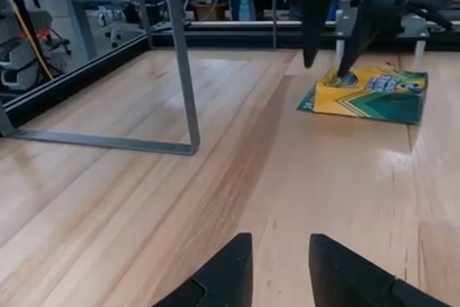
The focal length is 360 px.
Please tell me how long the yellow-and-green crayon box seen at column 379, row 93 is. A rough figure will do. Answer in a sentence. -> I'd say 0.10 meters.
